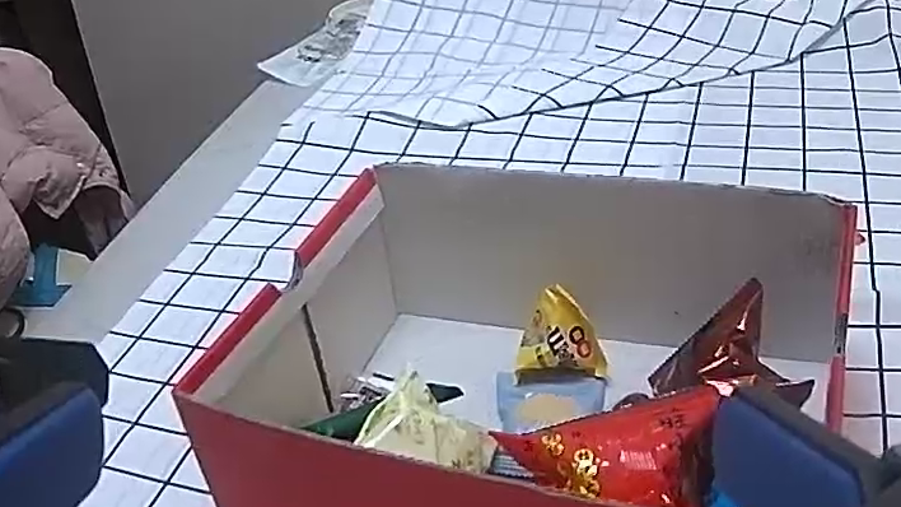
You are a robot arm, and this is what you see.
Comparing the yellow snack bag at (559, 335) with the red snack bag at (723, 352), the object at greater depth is the yellow snack bag.
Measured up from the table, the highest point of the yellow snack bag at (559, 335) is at five centimetres.
